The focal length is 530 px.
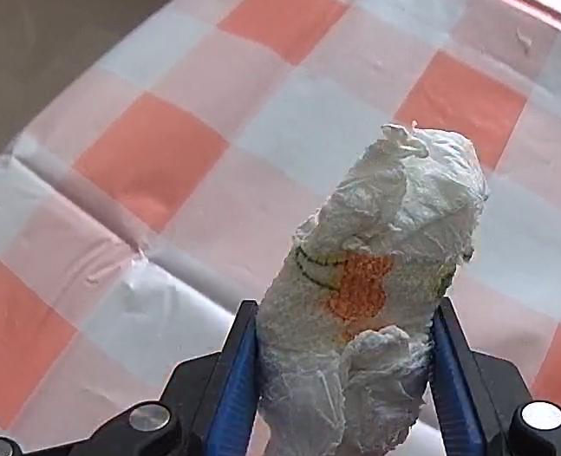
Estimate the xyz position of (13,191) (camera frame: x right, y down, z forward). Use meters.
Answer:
(-0.128, -0.015, 0.233)

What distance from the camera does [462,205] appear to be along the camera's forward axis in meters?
0.098

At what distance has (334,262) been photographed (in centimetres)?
9.8

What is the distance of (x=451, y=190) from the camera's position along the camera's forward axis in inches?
3.86

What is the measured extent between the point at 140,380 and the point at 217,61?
0.161m

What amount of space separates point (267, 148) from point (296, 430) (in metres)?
0.165

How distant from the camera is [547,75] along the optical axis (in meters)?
0.262

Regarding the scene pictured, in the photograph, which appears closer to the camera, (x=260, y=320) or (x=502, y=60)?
(x=260, y=320)

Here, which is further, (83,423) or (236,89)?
(236,89)

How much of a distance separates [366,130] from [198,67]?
9.3 centimetres

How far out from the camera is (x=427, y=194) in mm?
97

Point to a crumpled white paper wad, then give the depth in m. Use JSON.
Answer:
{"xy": [375, 271], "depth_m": 0.096}

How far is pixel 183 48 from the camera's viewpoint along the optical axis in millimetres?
271

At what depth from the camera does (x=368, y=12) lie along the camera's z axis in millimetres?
280

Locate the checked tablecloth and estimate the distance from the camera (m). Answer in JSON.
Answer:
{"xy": [201, 150], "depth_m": 0.243}

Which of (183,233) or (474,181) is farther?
(183,233)

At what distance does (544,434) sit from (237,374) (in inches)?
2.07

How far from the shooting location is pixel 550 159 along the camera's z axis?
0.794ft

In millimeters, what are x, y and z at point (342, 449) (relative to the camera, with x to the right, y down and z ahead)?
(11, 44, 100)
